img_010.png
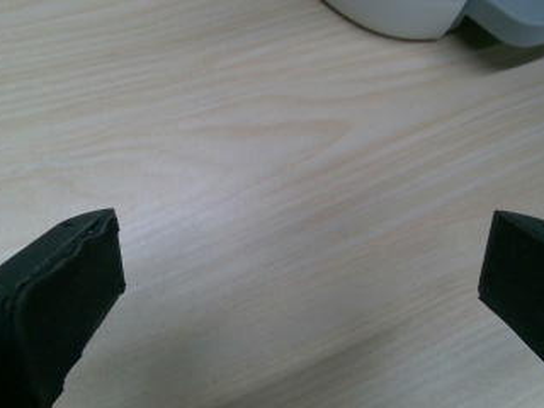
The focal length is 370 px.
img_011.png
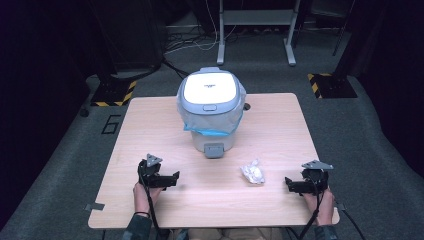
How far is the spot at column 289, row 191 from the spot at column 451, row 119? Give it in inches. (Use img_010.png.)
3.3

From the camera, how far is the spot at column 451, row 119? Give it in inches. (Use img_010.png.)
6.6

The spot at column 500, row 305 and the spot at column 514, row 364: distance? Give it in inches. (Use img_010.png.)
2.1

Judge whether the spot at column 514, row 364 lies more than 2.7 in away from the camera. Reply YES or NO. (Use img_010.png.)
YES

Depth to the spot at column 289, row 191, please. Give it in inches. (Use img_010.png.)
5.7

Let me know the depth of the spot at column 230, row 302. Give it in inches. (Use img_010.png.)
4.9

